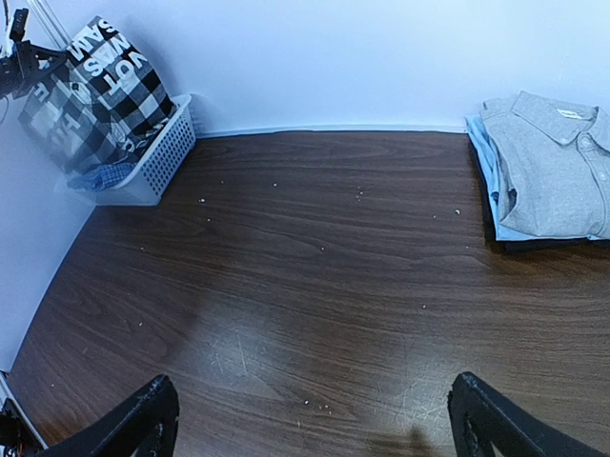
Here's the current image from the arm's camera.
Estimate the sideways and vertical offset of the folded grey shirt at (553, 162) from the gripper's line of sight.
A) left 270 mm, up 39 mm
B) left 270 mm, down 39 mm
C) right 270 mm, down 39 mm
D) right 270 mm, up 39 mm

D

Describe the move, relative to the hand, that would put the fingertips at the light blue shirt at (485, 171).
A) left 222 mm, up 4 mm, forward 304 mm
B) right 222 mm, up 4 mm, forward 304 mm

B

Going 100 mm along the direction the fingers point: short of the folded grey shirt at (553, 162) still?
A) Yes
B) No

A

